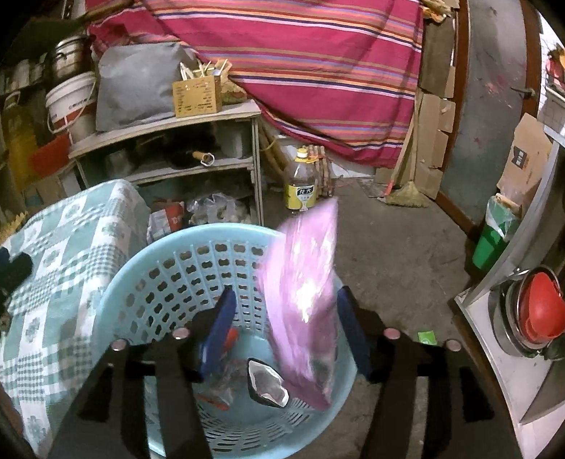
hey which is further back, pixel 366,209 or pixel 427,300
pixel 366,209

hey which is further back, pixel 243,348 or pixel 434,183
pixel 434,183

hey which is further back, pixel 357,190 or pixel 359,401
pixel 357,190

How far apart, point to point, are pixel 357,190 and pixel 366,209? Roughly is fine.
210 mm

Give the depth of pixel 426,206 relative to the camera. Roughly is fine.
1223 mm

